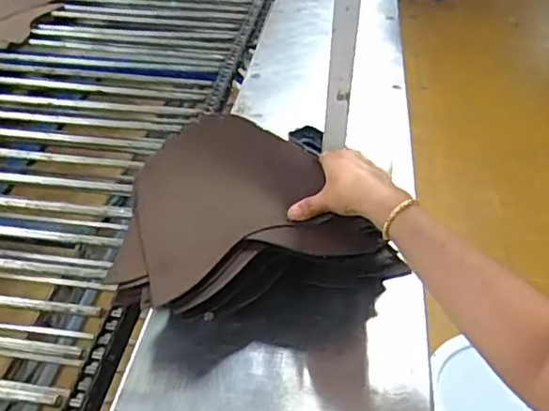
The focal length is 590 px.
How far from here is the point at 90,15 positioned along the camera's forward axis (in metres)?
1.358

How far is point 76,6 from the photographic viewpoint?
4.642 feet

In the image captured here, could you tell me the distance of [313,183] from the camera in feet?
2.088

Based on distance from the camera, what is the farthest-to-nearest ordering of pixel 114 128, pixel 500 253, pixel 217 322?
pixel 500 253
pixel 114 128
pixel 217 322

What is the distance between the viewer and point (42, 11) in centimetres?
136.7

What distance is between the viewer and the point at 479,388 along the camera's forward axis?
988 millimetres

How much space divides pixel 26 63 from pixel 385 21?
77.0 cm

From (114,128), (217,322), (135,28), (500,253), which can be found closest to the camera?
(217,322)

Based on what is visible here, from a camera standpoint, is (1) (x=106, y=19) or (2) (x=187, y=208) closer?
(2) (x=187, y=208)

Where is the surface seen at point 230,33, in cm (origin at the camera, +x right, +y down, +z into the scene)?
(-9.2, -36.4, 124.3)

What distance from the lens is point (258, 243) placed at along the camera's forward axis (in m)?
0.606

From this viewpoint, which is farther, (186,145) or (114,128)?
(114,128)

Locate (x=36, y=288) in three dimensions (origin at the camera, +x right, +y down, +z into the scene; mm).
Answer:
(-403, 141, 995)

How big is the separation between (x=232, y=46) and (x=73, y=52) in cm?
33.3

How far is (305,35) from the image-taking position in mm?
1271

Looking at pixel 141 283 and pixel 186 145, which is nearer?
pixel 141 283

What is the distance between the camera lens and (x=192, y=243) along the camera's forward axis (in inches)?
27.78

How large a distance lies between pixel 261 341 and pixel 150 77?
0.649m

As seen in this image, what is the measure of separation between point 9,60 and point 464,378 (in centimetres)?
103.4

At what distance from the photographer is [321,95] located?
1.043m

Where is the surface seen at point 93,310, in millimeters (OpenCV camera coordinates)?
(-202, 117, 655)

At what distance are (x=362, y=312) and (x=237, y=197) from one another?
191 millimetres

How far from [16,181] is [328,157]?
0.497 m
